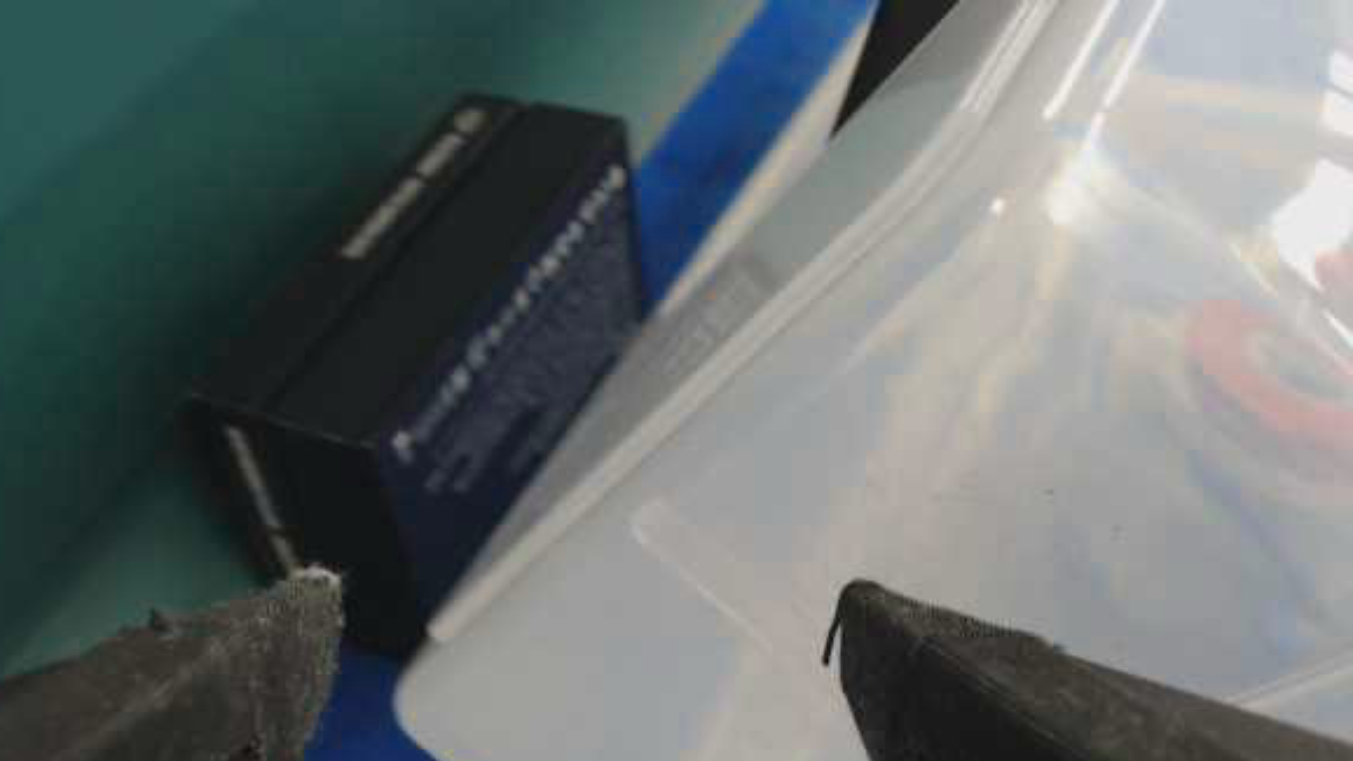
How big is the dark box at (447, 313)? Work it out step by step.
True size ≈ 14.3 cm
Edge pixels: (270, 567), (587, 115)
Apparent size = √((587 − 270)² + (567 − 115)²) = 552 px
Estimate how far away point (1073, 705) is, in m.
0.114
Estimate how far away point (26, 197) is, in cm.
30.3
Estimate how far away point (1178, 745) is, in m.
0.104
